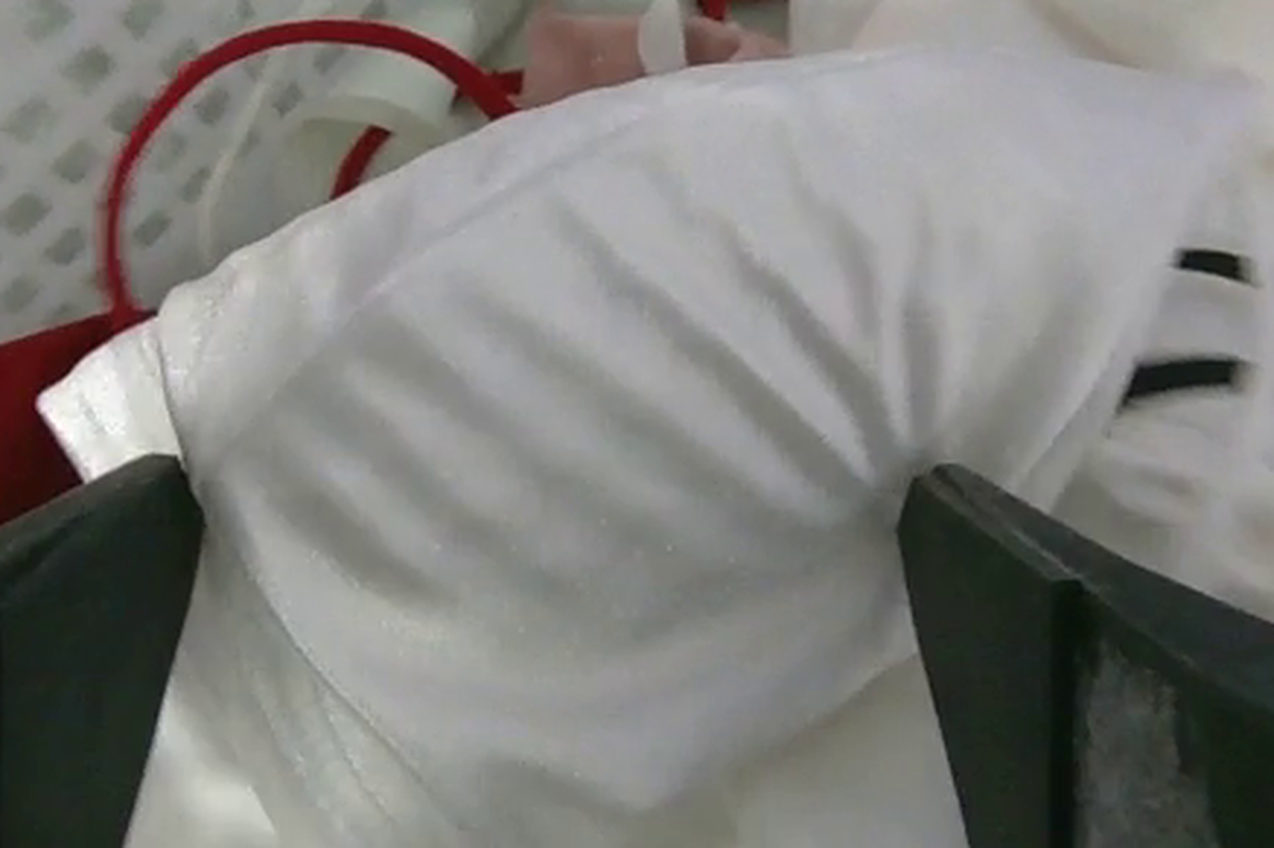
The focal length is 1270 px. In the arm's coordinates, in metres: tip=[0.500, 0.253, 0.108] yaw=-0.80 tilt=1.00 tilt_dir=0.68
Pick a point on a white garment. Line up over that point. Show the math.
White garment: at (578, 383)
Going straight down, the gripper lands at: (548, 493)
Gap right in the picture ≈ 0.001 m
Gap up in the picture ≈ 0.011 m
Picture right, in the arm's axes = (cos(yaw), sin(yaw)) = (cos(-0.80), sin(-0.80)) = (0.697, -0.717)
Picture up, in the arm's axes = (-sin(yaw), cos(yaw)) = (0.717, 0.697)
Move = gap right × picture right + gap up × picture up = 0.001 × (0.697, -0.717) + 0.011 × (0.717, 0.697) = (0.009, 0.007) m
Goal = tip + move = (0.500, 0.253) + (0.009, 0.007) = (0.509, 0.260) m
Distance to move = √(0.009² + 0.007²) = 0.011 m
Lined up already (within 0.02 m)? 0.011 < 0.02, so yes
